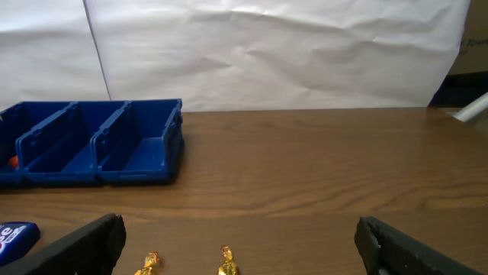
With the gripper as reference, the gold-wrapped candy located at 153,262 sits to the left.
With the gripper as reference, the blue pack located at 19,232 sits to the left.
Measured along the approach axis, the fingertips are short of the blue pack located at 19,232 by 11.5 cm.
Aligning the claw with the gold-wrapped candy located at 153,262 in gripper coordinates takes 9.6 cm left and 16.3 cm down.
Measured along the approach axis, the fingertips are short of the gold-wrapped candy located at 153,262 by 9.4 cm.
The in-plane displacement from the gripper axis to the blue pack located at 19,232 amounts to 24.9 cm left and 14.6 cm down.
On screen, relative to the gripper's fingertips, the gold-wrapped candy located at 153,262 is lower.
